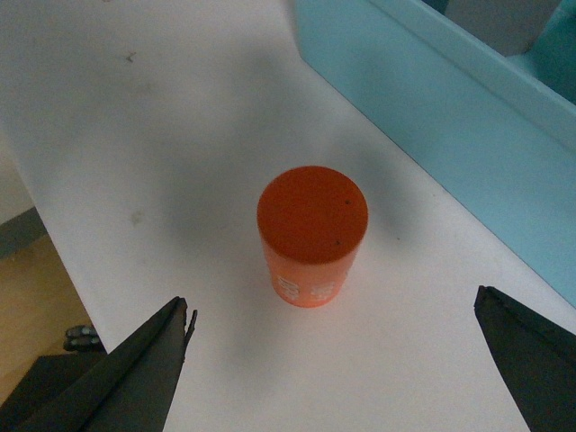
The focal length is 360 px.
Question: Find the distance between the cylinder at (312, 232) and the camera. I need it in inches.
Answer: 5.6

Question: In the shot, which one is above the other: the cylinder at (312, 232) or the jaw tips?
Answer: the cylinder at (312, 232)

